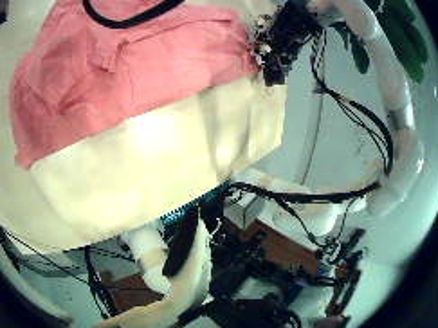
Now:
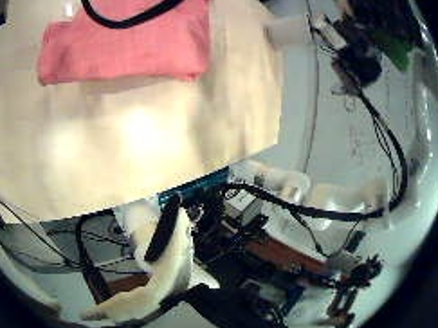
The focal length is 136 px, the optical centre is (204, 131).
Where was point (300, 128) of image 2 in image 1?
[303, 124]
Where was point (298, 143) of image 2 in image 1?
[301, 139]
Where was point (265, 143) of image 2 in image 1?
[268, 147]
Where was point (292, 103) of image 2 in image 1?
[296, 98]
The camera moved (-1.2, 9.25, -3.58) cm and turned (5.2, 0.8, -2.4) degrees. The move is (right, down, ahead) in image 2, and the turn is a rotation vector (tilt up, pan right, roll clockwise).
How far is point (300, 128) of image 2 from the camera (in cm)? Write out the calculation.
Match in image 1: (303, 124)
Lens distortion: too large to triangulate
Estimated depth ≈ 104.3 cm
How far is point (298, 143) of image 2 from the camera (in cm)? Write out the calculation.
Match in image 1: (301, 139)
Lens distortion: too large to triangulate
Estimated depth ≈ 107.2 cm
